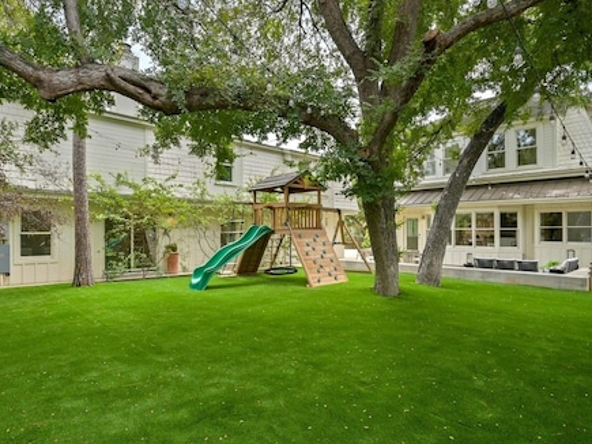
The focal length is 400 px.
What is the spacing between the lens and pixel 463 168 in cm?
1063

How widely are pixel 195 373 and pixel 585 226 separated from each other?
1517 centimetres

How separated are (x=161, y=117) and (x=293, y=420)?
20.0ft

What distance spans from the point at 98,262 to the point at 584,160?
56.0ft

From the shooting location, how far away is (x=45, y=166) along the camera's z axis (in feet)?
38.4

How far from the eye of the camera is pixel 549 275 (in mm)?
11241

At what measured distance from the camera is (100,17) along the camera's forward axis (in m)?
7.57

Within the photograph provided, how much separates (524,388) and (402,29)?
7.28 meters

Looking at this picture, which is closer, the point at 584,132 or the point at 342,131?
the point at 342,131

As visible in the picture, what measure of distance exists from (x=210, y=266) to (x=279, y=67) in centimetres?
605

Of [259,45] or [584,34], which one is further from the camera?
[259,45]

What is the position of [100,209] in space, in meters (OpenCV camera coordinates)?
(-6.47, -0.41, 12.94)

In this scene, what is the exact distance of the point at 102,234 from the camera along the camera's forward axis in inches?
525

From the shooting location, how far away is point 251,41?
9240 millimetres

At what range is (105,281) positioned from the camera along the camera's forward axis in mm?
12534

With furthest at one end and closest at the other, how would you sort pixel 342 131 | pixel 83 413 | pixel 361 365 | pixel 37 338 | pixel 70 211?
pixel 70 211 → pixel 342 131 → pixel 37 338 → pixel 361 365 → pixel 83 413

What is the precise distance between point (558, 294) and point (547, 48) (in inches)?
233

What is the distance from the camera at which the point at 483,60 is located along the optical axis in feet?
29.8

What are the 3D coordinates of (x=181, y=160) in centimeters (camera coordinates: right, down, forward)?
(-441, -236, 1525)

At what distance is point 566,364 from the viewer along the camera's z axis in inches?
182

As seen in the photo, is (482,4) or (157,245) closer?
(482,4)

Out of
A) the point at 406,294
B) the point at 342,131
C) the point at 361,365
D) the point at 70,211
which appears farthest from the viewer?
the point at 70,211

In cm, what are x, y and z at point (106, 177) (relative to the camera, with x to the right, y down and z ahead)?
(-649, -150, 1350)
